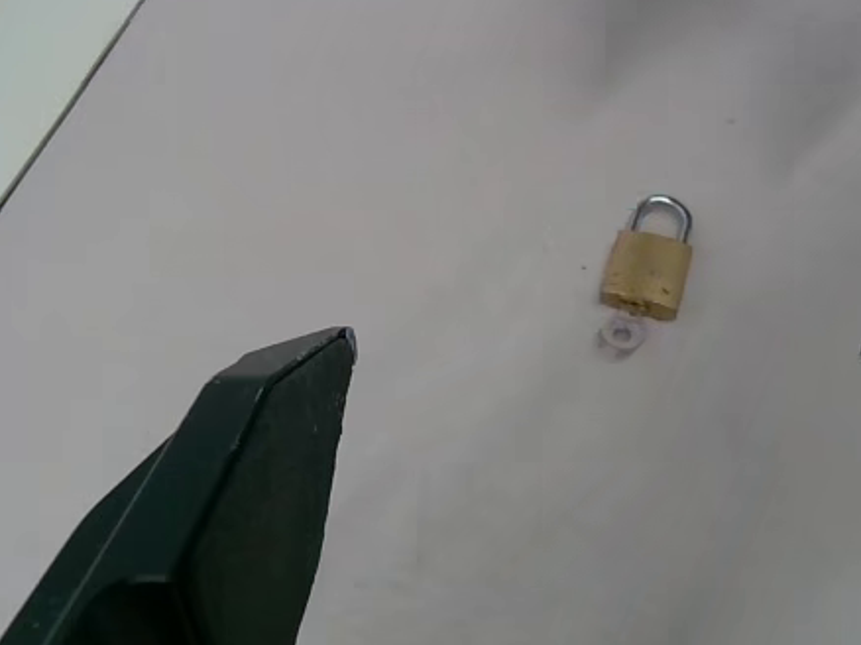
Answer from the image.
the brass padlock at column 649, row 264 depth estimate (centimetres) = 22.2
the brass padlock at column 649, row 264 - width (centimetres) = 2.2
